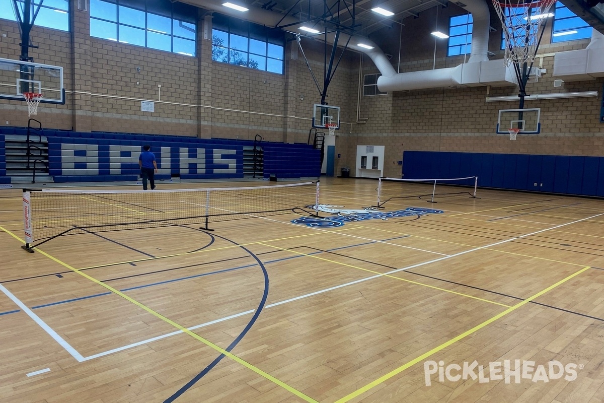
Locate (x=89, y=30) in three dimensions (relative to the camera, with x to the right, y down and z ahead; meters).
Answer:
(-10.07, -8.11, 20.02)

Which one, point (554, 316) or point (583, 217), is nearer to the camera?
point (554, 316)

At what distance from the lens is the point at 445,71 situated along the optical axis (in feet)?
82.6

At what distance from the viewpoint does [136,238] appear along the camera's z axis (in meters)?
8.63

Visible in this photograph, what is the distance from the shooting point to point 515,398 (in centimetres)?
332

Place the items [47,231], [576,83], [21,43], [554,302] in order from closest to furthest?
1. [554,302]
2. [47,231]
3. [21,43]
4. [576,83]

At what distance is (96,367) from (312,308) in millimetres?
2432

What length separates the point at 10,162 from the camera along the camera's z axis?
1725cm

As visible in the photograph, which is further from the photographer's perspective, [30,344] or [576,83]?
[576,83]

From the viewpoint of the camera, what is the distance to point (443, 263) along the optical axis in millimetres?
7500

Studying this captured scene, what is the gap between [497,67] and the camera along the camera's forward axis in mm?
22844

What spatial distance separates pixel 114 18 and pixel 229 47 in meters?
6.68

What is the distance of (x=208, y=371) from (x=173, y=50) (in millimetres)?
22627

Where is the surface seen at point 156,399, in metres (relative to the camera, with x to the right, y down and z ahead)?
(-1.08, 1.46, 3.12)

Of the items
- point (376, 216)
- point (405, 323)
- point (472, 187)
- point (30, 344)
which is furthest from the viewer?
point (472, 187)

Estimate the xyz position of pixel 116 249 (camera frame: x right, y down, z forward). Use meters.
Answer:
(-3.37, 0.86, 7.64)

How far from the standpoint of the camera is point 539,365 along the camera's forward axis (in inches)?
153

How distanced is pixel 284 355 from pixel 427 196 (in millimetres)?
17614

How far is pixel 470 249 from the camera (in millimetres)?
8727

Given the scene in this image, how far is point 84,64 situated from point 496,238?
19.4m

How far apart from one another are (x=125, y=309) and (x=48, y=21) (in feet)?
63.6

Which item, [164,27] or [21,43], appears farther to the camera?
[164,27]

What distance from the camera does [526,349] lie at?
4.20m
